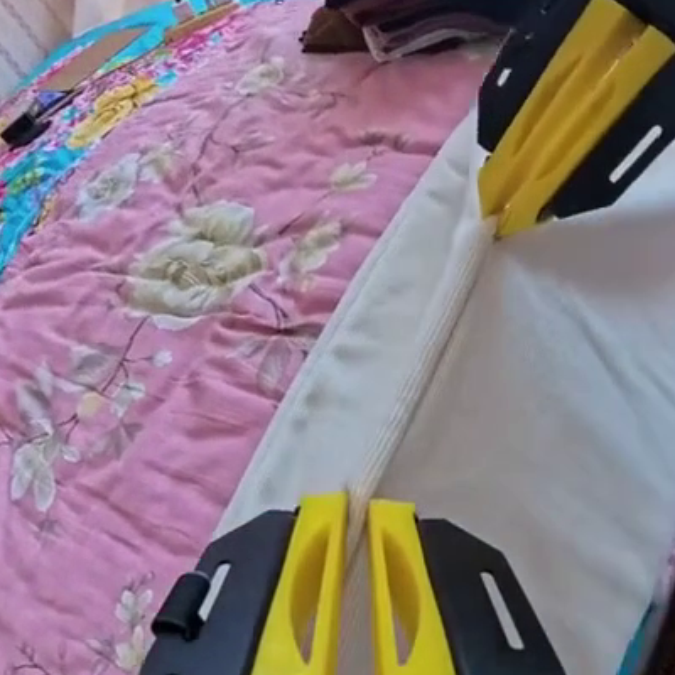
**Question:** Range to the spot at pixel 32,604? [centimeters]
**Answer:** 29.8

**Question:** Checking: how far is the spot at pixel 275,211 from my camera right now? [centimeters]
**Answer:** 44.6

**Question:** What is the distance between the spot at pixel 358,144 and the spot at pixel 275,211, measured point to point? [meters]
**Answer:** 0.109

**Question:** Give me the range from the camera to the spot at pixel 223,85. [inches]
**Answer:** 25.3

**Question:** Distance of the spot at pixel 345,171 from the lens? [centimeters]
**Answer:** 44.8

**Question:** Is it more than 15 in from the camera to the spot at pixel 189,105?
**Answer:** yes

